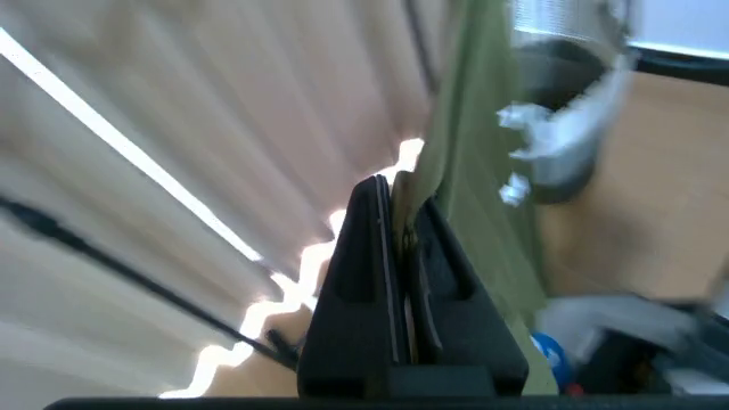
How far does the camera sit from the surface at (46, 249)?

29.7 inches

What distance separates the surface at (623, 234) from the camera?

41.0 inches

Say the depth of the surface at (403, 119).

52.2 inches

